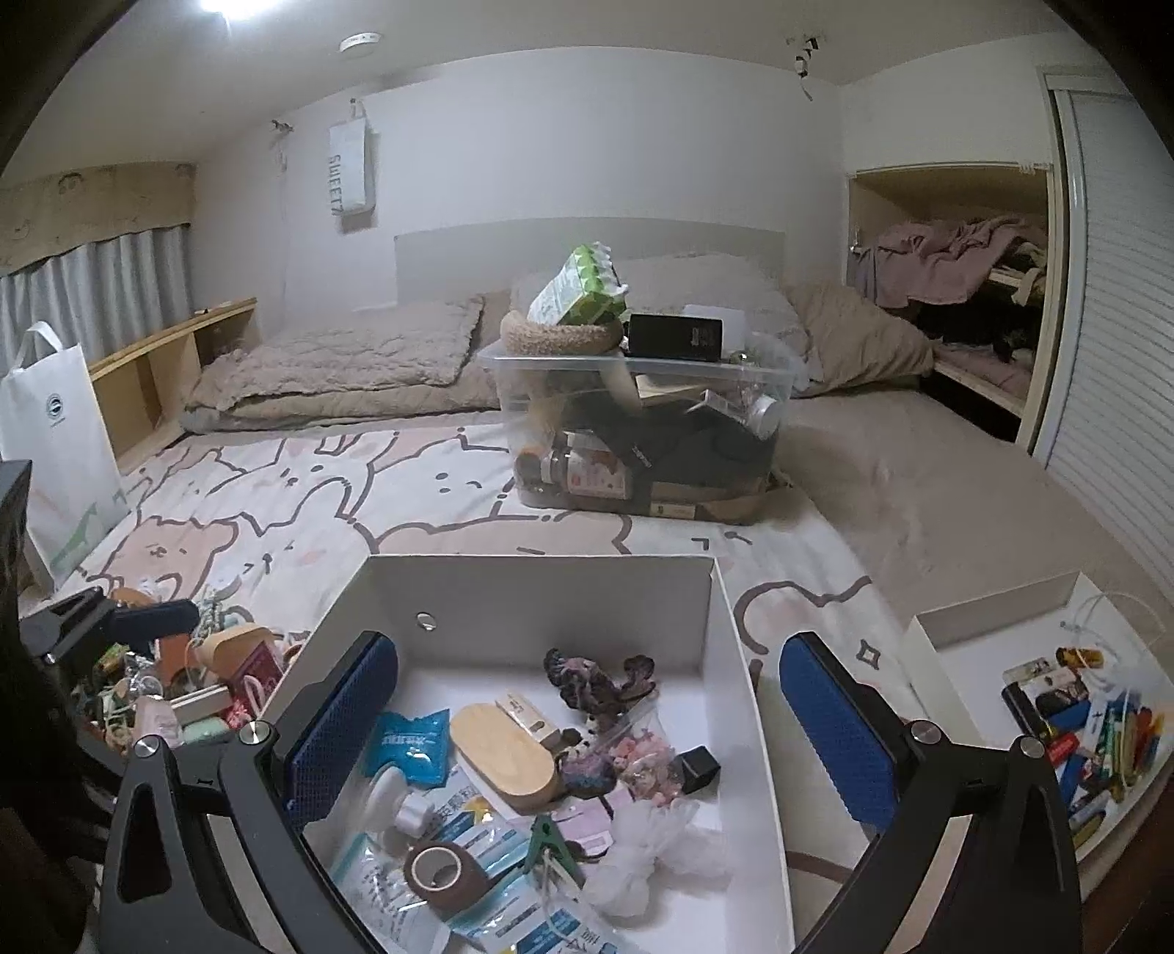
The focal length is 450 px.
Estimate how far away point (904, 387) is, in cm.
91.8
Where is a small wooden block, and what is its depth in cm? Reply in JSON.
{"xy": [486, 737], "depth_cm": 28.0}
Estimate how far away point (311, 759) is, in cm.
6.4
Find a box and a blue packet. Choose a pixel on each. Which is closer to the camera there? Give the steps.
Box: at (605, 432), depth ≈ 52.6 cm
Blue packet: at (409, 743), depth ≈ 27.9 cm
Depths: 27.9 < 52.6
Closer: blue packet
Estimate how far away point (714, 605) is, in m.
0.297
